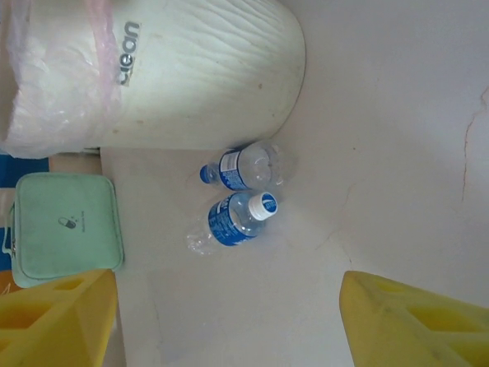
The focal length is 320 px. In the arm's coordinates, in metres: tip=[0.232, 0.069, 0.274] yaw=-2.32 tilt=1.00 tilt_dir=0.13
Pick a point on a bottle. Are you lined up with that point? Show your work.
Bottle: at (235, 219)
Spot straight below the gripper: (476, 232)
Gap right in the picture ≈ -0.233 m
Gap up in the picture ≈ 0.003 m
Picture right, in the arm's axes = (cos(yaw), sin(yaw)) = (cos(-2.32), sin(-2.32)) = (-0.681, -0.732)
Picture up, in the arm's axes = (-sin(yaw), cos(yaw)) = (0.732, -0.681)
Move = gap right × picture right + gap up × picture up = -0.233 × (-0.681, -0.732) + 0.003 × (0.732, -0.681) = (0.161, 0.169) m
Target = tip + move = (0.232, 0.069) + (0.161, 0.169) = (0.393, 0.238) m
Length of the move = √(0.161² + 0.169²) = 0.233 m
Lined up (within 0.02 m)? 0.233 ≥ 0.02, so no
